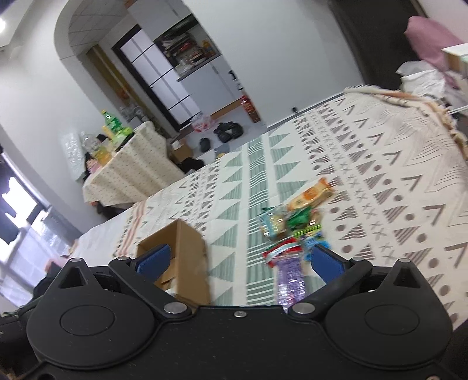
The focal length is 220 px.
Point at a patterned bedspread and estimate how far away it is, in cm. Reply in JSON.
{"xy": [397, 172], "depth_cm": 34.0}
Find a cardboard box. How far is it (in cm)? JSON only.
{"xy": [186, 276], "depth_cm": 35.8}
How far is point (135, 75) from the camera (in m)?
2.858
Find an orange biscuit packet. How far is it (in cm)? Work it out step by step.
Pixel: (314, 195)
Endpoints: (304, 191), (316, 206)
Size in pixels = √((316 - 304)² + (206 - 191)²) = 19 px
Real size ≈ 3.9 cm
Depth = focal length × real size / size in pixels = 220 × 3.9 / 19 = 45.2 cm
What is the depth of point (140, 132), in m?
1.084
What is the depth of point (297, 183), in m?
0.495
